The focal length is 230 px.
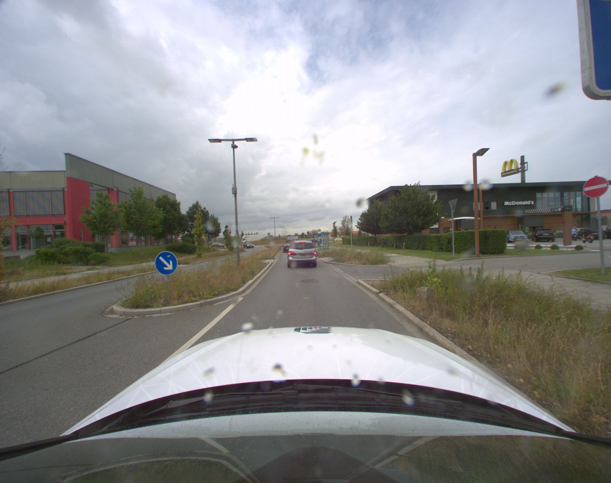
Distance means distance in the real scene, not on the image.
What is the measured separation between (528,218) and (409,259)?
40.7m

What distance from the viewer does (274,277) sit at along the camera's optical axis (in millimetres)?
9732

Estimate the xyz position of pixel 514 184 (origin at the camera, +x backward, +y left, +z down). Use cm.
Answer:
(-3833, -3435, -928)

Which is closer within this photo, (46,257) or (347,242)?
(46,257)

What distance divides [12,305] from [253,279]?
725 cm

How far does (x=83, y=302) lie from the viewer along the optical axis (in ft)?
21.9

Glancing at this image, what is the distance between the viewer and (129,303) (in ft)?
17.2

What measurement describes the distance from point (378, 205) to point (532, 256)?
21881 mm

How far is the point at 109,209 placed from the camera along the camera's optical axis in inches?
826

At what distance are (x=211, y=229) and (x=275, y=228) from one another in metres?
14.2

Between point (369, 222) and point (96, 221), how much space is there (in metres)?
29.4

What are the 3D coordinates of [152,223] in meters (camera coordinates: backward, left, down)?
(-25.44, 17.45, -1.80)

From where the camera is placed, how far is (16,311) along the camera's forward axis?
19.9ft

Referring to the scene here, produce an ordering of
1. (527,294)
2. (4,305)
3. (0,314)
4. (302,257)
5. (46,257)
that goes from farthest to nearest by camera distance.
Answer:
1. (46,257)
2. (302,257)
3. (4,305)
4. (0,314)
5. (527,294)

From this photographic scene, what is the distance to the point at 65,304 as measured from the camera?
6.56 meters

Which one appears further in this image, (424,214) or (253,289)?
(424,214)

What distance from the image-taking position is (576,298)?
4.82 meters

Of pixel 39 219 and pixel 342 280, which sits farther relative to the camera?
pixel 39 219

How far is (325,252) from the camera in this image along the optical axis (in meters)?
21.3

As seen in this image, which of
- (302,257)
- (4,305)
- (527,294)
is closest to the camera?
(527,294)

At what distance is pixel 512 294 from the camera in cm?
495

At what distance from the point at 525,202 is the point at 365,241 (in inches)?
1182

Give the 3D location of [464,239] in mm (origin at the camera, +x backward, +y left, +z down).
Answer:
(-15095, -10194, -39)
